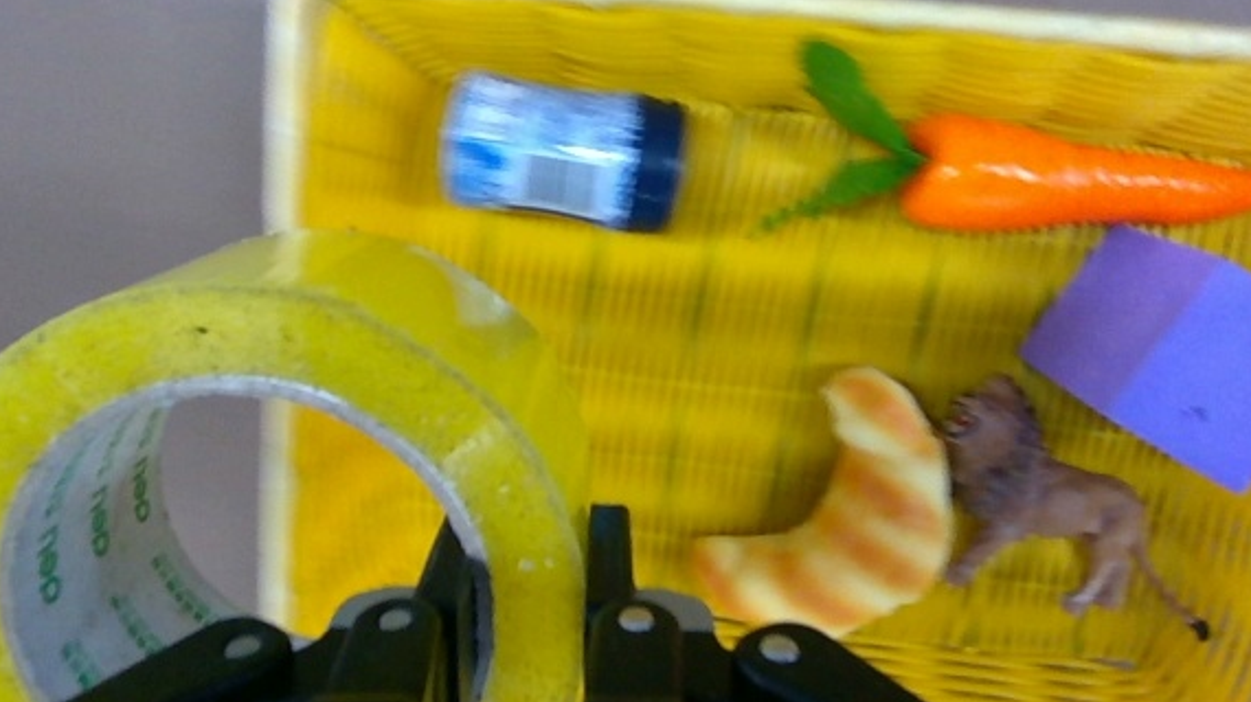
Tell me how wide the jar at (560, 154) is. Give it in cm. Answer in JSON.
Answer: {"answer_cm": 4.2}
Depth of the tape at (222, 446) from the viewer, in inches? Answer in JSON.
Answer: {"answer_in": 14.4}
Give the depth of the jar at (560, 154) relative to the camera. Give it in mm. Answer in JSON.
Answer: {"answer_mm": 282}
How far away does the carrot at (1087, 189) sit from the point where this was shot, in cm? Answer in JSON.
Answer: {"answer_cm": 29.9}
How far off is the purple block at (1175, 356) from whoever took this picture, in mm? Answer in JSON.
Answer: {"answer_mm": 276}
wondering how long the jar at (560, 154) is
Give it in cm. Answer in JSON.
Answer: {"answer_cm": 8.1}
